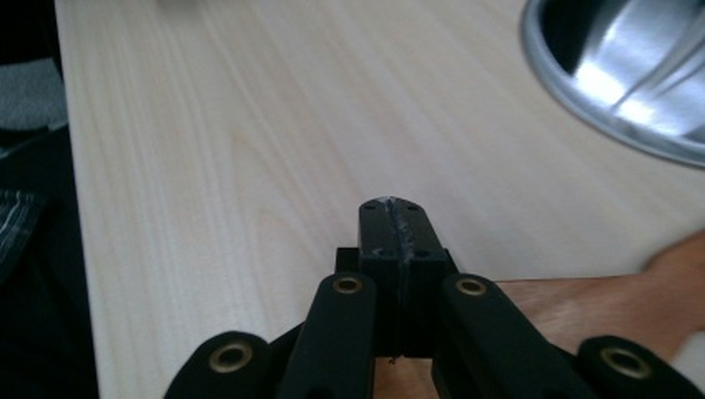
What's the distance to pixel (557, 290) from the camera position in cm? Answer: By my estimate, pixel (557, 290) is 11.9 centimeters from the camera.
How far into the scene is pixel (644, 241), counting from the camera in cm? Answer: The depth of pixel (644, 241) is 12.5 centimeters.
Determine the distance from the utensil at (581, 303) to pixel (579, 333). (in cm) Answer: The straight-line distance between the utensil at (581, 303) and pixel (579, 333) is 1.8 centimeters.
Please report the distance between the lens and the utensil at (581, 303). (in cm) Answer: The distance from the camera to the utensil at (581, 303) is 11.6 centimeters.
Give me the range from the camera to pixel (579, 333). (in cm) Answer: In this image, the depth of pixel (579, 333) is roughly 10.1 centimeters.
Need depth of pixel (634, 165) from the camera. (in cm) Answer: Seen from the camera, pixel (634, 165) lies at a depth of 13.9 centimeters.
Where along the depth axis is pixel (180, 298), counting from the camera in cm? Answer: By my estimate, pixel (180, 298) is 12.8 centimeters from the camera.
Say the depth of pixel (98, 215). (in cm) Answer: Pixel (98, 215) is at a depth of 14.8 centimeters.
